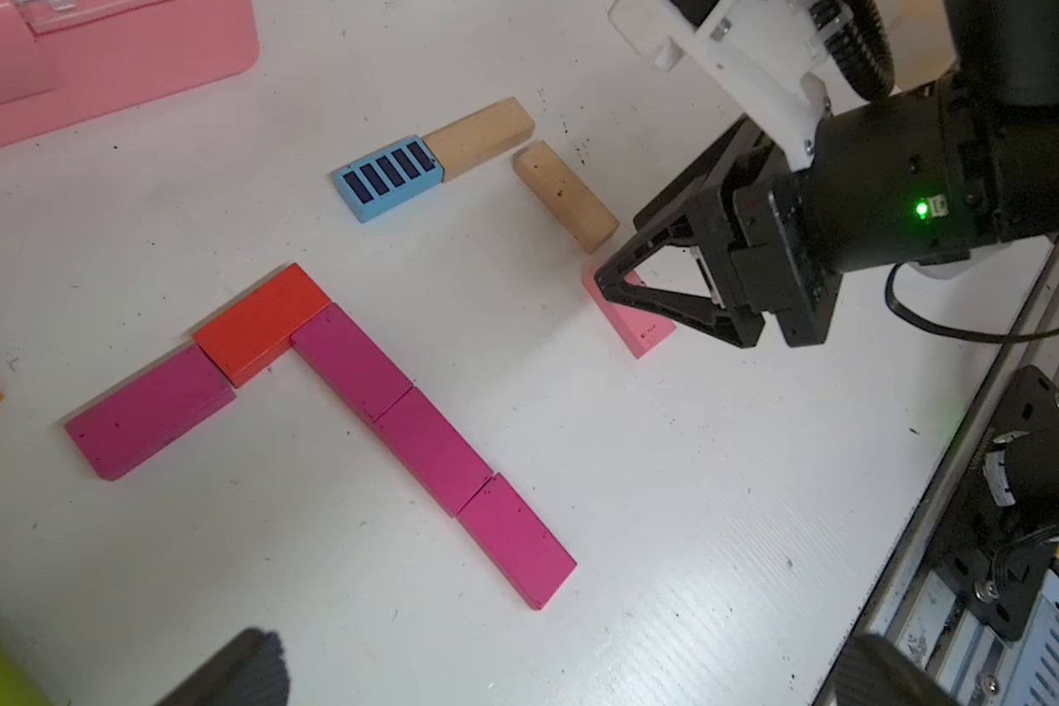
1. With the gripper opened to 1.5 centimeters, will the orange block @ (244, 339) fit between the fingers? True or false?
false
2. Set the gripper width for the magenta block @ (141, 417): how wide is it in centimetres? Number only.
3.2
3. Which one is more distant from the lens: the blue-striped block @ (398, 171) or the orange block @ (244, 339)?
blue-striped block
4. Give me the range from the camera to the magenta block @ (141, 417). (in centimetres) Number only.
25.8
